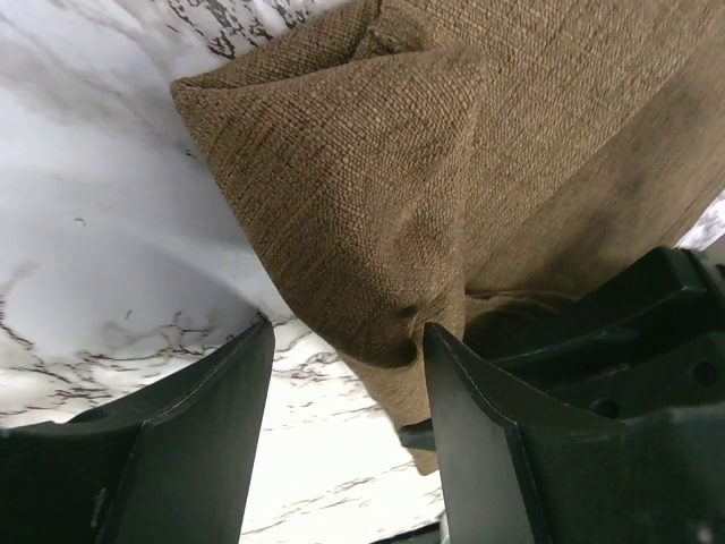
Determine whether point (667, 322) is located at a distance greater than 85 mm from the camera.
Yes

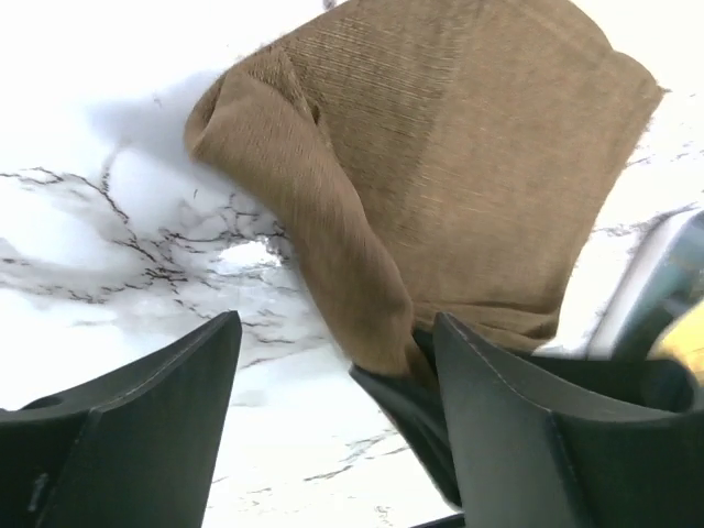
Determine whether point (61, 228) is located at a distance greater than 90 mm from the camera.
Yes

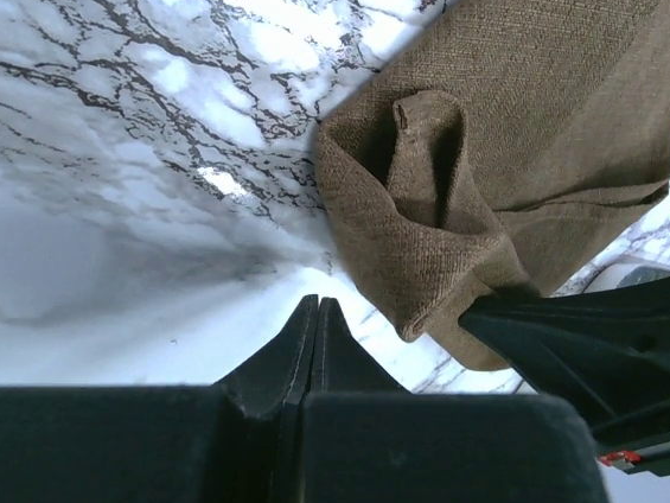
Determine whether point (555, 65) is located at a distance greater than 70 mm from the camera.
Yes

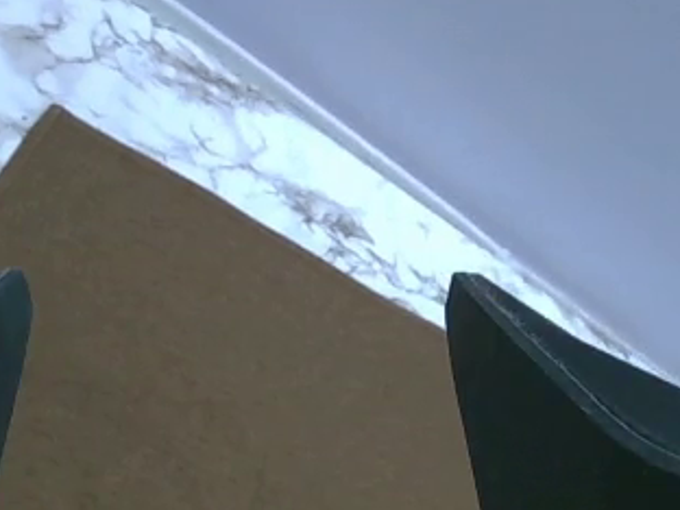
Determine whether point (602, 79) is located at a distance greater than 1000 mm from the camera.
No

